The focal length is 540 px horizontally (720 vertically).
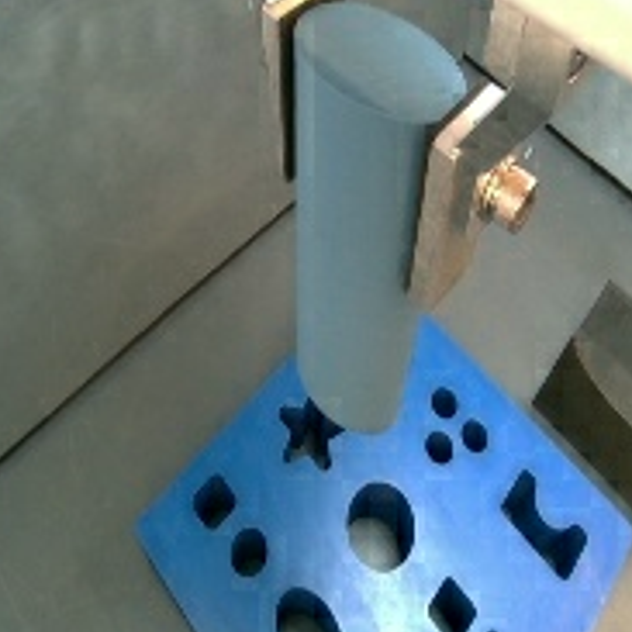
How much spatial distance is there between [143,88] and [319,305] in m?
0.317

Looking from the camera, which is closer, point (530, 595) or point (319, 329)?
point (319, 329)

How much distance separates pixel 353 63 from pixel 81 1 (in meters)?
0.335

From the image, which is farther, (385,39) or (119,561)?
(119,561)

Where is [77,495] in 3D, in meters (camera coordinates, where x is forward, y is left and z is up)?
(0.384, 0.168, -0.095)

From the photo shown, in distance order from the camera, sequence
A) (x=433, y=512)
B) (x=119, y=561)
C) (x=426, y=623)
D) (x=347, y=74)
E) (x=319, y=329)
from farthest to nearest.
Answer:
(x=119, y=561), (x=433, y=512), (x=426, y=623), (x=319, y=329), (x=347, y=74)

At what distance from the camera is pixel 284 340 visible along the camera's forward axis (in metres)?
0.447

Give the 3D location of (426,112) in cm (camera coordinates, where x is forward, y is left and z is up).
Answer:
(12.3, -2.5, 3.5)

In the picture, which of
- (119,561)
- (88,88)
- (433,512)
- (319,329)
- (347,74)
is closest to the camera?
(347,74)

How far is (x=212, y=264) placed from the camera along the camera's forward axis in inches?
18.51

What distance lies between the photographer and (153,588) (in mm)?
359

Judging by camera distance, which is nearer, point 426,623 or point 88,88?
point 426,623

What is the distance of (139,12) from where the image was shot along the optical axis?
0.411 m

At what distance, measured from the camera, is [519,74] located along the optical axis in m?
0.110

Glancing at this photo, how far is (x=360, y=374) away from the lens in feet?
0.566

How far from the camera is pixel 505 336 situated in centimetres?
46.0

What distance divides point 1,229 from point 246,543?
23.3 centimetres

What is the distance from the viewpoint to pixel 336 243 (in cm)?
14.6

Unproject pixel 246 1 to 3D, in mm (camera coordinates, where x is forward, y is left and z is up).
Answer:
(461, 59, 201)

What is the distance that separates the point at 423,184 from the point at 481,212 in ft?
0.049

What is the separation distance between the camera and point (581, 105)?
555mm

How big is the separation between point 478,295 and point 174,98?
0.286 metres

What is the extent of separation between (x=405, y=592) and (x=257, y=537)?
94 mm
